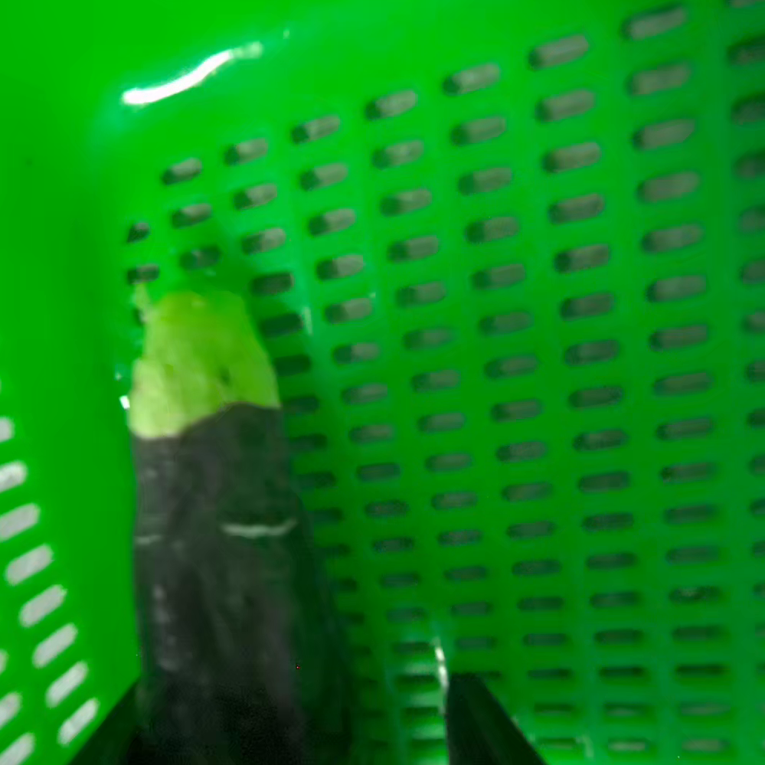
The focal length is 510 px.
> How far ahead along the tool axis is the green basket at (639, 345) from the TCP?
1.3cm
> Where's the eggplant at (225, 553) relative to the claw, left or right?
left
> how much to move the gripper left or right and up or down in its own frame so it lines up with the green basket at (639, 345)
right 5.1cm and up 6.0cm
